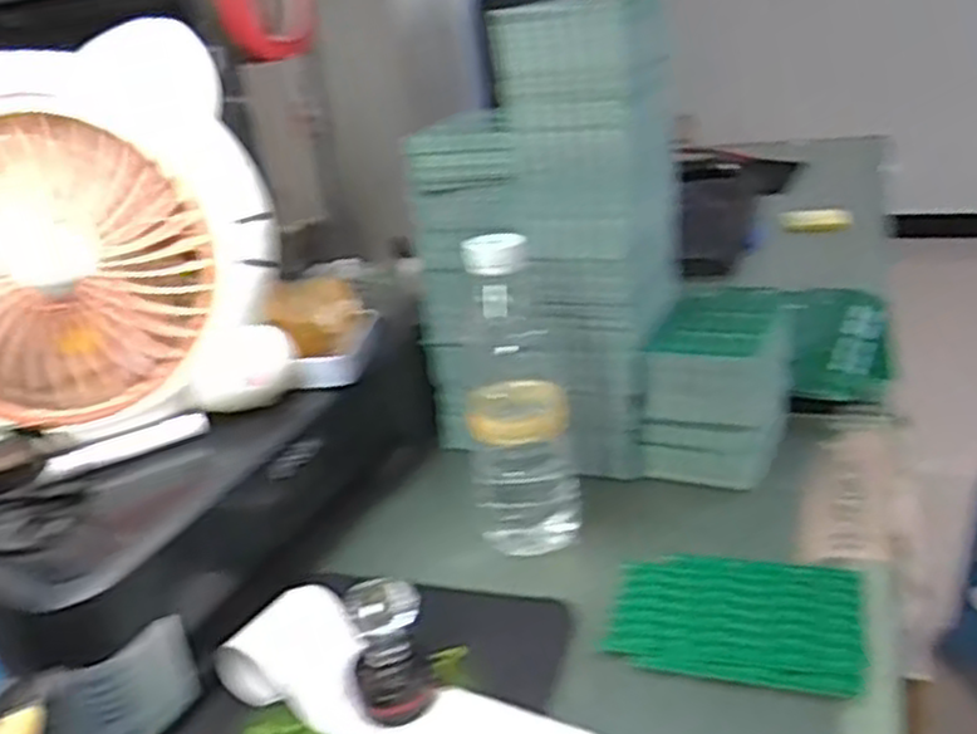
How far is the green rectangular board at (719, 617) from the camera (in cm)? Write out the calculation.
Edges: (612, 605), (864, 637)
Real size ≈ 15.8 cm
Size in pixels = √((864 - 612)² + (637 - 605)²) = 254 px
Focal length ≈ 900 px
Distance = focal length · real size / size in pixels = 900 · 15.8 / 254 = 56.0 cm
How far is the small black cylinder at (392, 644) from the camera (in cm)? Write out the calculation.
Edges: (378, 578), (401, 725)
Real size ≈ 8.6 cm
Size in pixels = √((401 - 378)² + (725 - 578)²) = 149 px
Distance = focal length · real size / size in pixels = 900 · 8.6 / 149 = 51.9 cm
